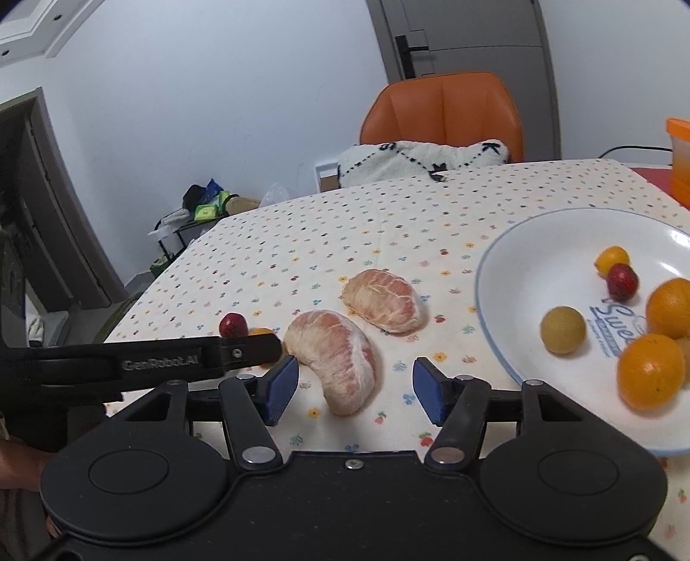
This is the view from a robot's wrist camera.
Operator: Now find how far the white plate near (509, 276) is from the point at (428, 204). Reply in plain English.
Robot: ~0.21m
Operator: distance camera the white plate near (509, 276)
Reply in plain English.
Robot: Roughly 0.19m.
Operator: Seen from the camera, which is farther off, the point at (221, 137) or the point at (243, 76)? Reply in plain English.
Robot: My answer is the point at (221, 137).
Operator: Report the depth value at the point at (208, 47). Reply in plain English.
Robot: It's roughly 1.31m from the lens.
